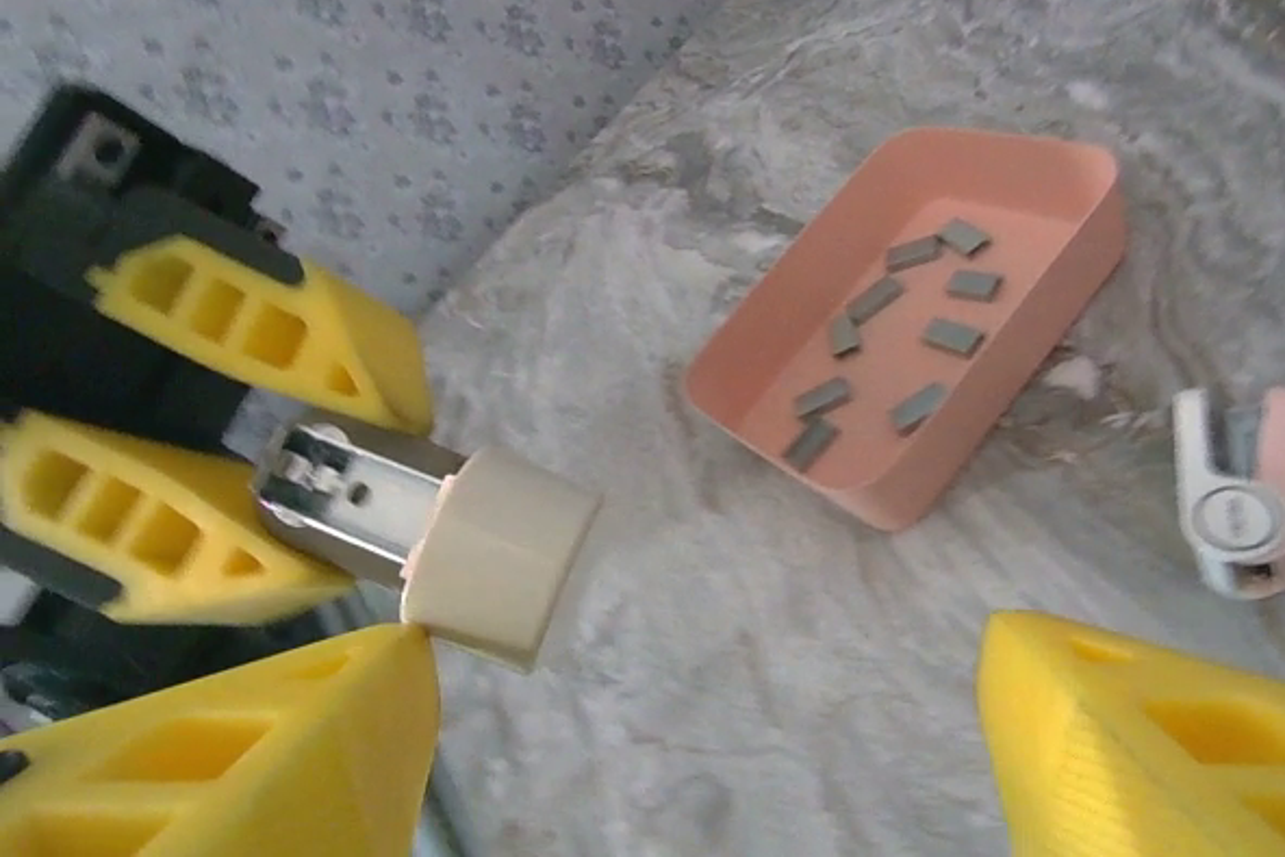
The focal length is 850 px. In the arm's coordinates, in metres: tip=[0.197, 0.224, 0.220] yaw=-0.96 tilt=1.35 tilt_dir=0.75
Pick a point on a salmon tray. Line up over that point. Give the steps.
Salmon tray: pixel (1064, 283)
Where the gripper would land: below the picture
Offset right in the picture ≈ 0.063 m
Offset up in the picture ≈ 0.215 m
Picture right, in the arm's axes = (cos(yaw), sin(yaw)) = (cos(-0.96), sin(-0.96)) = (0.574, -0.819)
Picture up, in the arm's axes = (-sin(yaw), cos(yaw)) = (0.819, 0.574)
Move = offset right · picture right + offset up · picture up = 0.063 · (0.574, -0.819) + 0.215 · (0.819, 0.574) = (0.212, 0.072) m
New position = tip + move = (0.197, 0.224) + (0.212, 0.072) = (0.409, 0.296) m
Length of the move = √(0.212² + 0.072²) = 0.224 m
Lined up already (within 0.02 m)? 0.224 ≥ 0.02, so no
